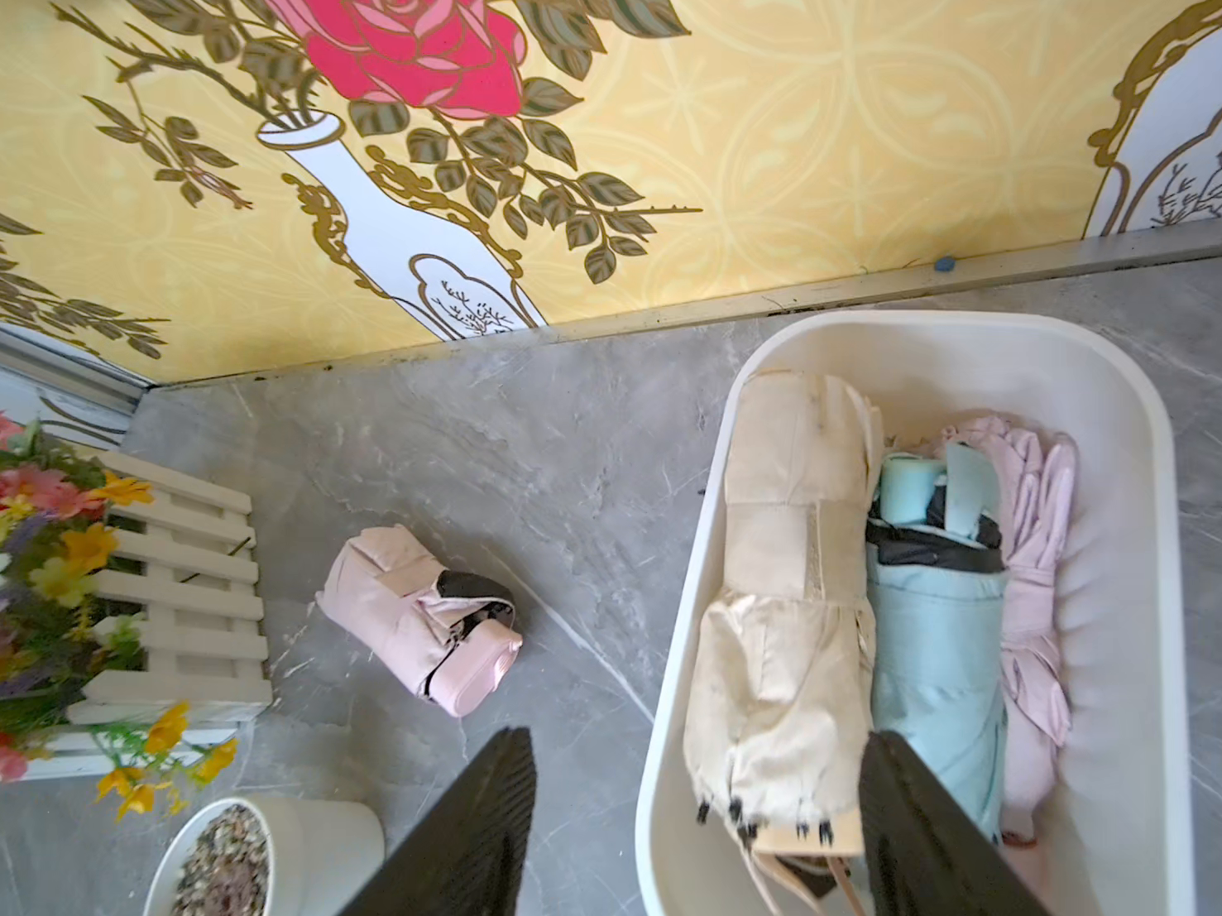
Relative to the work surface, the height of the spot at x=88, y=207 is 8 inches.
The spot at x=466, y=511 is 0 inches above the work surface.
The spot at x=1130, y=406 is 5 inches above the work surface.
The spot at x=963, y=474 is 6 inches above the work surface.
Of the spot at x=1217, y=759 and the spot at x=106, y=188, the spot at x=106, y=188 is higher.
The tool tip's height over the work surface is 10 inches.
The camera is 14 inches above the work surface.
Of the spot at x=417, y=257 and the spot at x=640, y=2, the spot at x=640, y=2 is higher.
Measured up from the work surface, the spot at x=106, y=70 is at 10 inches.
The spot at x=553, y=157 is 5 inches above the work surface.
